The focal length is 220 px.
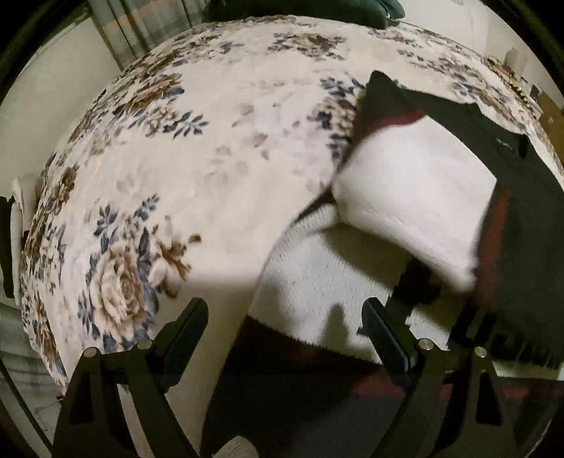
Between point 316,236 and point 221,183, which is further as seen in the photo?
point 221,183

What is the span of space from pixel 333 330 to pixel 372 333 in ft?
0.17

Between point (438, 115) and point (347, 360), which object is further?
point (438, 115)

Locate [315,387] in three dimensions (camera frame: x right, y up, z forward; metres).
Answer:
(0.024, -0.107, 0.128)

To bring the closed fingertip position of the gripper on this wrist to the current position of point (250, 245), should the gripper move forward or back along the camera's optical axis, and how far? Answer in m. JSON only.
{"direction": "forward", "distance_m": 0.048}

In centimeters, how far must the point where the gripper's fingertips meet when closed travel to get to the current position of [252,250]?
5.9

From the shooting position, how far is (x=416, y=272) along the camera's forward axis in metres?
0.15

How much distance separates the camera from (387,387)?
11.8cm

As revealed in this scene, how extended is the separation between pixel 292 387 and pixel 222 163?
0.720 feet

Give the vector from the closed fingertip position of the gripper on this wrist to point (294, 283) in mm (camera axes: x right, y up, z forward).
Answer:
(9, 1, 29)

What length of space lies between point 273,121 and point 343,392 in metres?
0.28

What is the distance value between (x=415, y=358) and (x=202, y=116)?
1.115 feet

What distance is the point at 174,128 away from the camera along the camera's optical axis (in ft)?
0.85

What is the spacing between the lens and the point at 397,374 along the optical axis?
0.212 feet

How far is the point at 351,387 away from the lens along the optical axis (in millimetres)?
124

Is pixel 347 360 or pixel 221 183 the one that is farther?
pixel 221 183

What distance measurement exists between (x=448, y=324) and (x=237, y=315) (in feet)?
0.56

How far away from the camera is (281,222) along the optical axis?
0.601 ft

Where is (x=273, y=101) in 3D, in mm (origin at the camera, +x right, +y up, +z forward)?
(-13, 184, 248)

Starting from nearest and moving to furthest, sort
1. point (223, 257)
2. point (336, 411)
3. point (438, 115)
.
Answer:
point (336, 411) → point (223, 257) → point (438, 115)

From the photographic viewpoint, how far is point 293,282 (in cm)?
16.0

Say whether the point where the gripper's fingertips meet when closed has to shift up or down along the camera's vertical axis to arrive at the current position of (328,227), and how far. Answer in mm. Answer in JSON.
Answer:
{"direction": "up", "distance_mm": 44}

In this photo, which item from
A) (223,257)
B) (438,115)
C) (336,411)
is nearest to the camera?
(336,411)

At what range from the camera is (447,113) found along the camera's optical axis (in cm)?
20.2

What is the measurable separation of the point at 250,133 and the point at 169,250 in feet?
0.52

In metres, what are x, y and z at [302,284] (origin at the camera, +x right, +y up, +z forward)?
(0.015, -0.034, 0.158)

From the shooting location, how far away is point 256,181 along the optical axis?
0.661 feet
